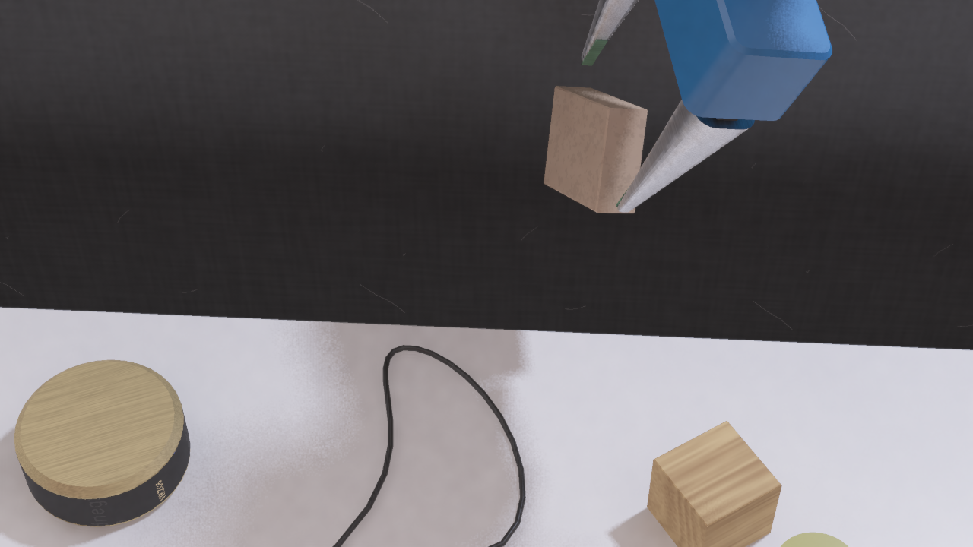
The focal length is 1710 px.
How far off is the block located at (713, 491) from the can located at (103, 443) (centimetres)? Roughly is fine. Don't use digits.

thirty centimetres

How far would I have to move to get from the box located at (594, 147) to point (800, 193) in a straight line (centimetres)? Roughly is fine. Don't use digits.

twenty centimetres

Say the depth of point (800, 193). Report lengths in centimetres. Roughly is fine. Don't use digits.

one hundred one centimetres

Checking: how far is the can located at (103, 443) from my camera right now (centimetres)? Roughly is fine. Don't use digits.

eighty-five centimetres

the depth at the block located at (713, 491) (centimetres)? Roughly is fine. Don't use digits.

eighty-three centimetres

